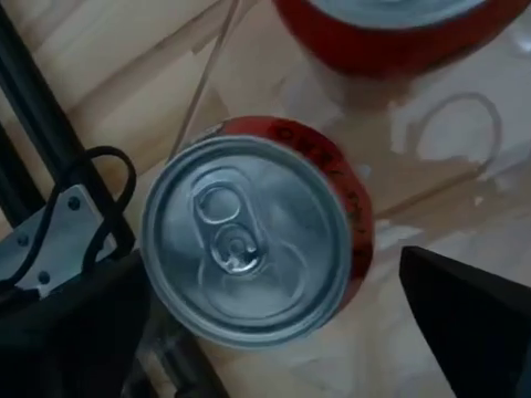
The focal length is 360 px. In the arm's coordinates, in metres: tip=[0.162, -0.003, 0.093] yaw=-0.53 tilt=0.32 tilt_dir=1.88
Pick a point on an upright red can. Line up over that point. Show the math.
Upright red can: at (250, 231)
Going straight down, the gripper lands at: (274, 264)
Error right in the picture ≈ -0.003 m
Error up in the picture ≈ 0.015 m
Picture right, in the arm's axes = (cos(yaw), sin(yaw)) = (cos(-0.53), sin(-0.53)) = (0.863, -0.506)
Picture up, in the arm's axes = (-sin(yaw), cos(yaw)) = (0.506, 0.863)
Move = error right × picture right + error up × picture up = -0.003 × (0.863, -0.506) + 0.015 × (0.506, 0.863) = (0.005, 0.014) m
Goal = tip + move = (0.162, -0.003) + (0.005, 0.014) = (0.167, 0.011) m
Distance to move = √(0.005² + 0.014²) = 0.015 m
Lined up to begin with (within 0.02 m)? 0.015 < 0.02, so yes
